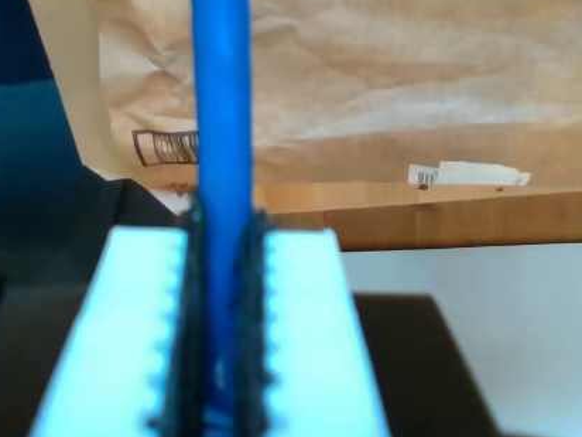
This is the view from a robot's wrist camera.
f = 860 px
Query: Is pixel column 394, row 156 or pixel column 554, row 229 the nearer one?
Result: Pixel column 394, row 156.
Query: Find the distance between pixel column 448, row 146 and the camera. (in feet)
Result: 1.8 feet.
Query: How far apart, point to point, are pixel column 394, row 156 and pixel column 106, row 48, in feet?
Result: 0.6 feet.
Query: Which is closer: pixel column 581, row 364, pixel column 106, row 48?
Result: Pixel column 106, row 48.
